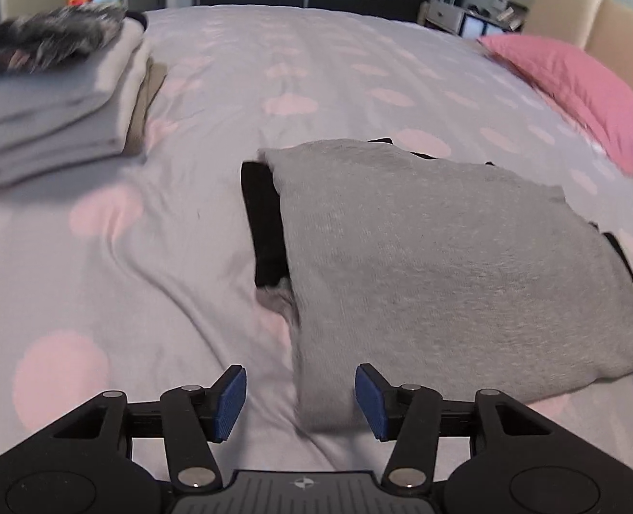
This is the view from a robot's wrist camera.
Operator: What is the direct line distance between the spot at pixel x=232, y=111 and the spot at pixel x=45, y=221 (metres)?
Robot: 0.243
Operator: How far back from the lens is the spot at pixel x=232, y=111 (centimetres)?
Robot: 38.7
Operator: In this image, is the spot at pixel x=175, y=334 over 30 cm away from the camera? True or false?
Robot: false
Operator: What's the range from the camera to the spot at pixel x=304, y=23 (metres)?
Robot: 0.838
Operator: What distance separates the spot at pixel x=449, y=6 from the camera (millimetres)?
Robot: 1346
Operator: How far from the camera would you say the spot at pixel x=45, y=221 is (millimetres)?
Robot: 232
